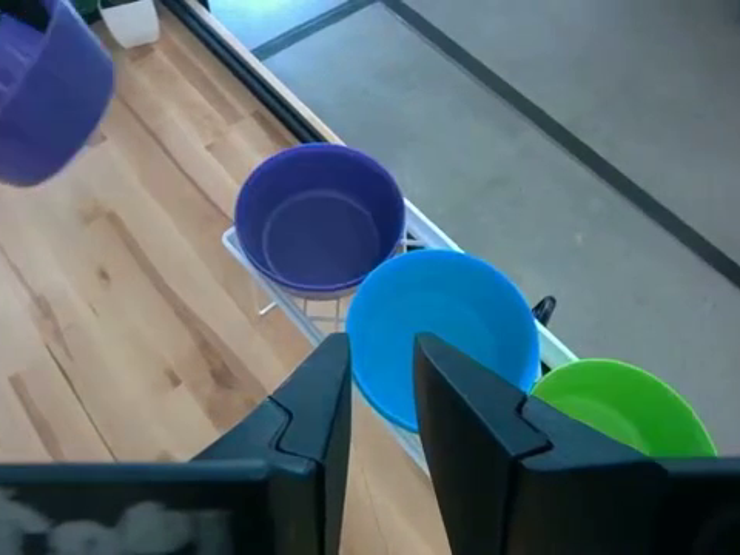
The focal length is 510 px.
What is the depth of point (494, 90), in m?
1.830
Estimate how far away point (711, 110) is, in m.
1.830
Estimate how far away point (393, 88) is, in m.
1.816
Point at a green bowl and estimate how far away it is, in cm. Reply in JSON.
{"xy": [602, 390], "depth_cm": 32.4}
